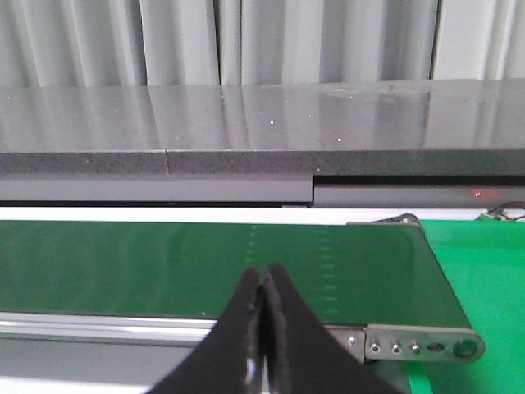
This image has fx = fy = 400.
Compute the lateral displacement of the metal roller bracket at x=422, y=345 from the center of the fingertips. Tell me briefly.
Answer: It comes to 11.3 cm right.
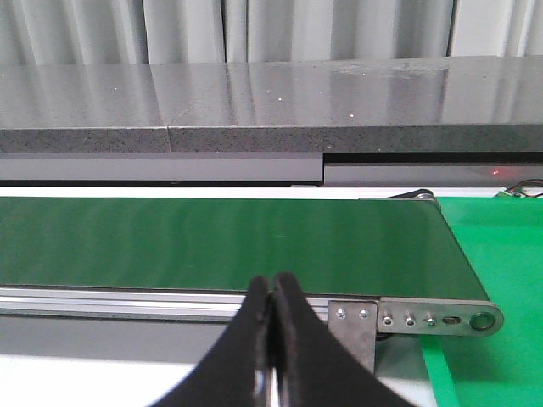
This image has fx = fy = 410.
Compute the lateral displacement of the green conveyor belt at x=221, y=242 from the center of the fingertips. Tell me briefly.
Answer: It comes to 4.5 cm left.
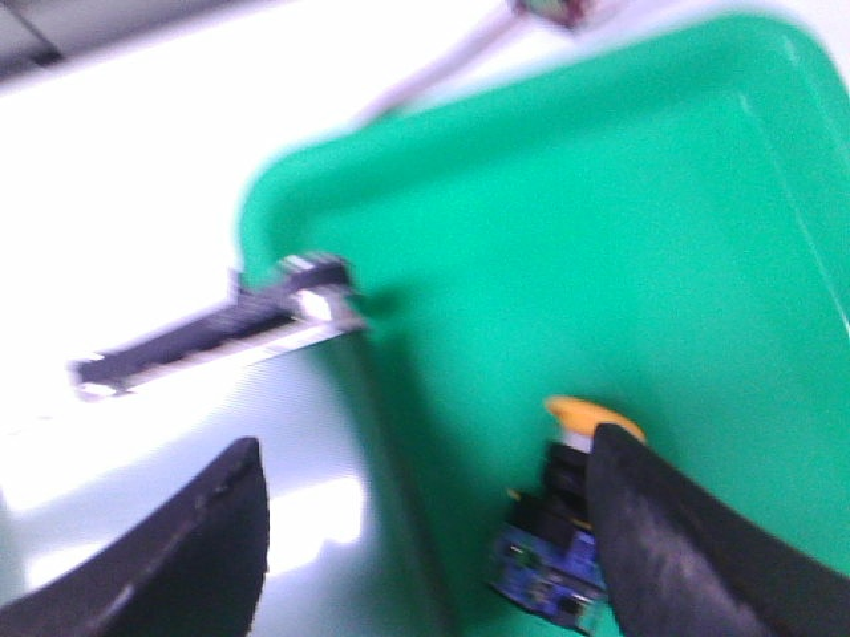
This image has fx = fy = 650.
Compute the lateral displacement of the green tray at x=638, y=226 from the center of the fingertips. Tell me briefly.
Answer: It comes to 9.9 cm right.
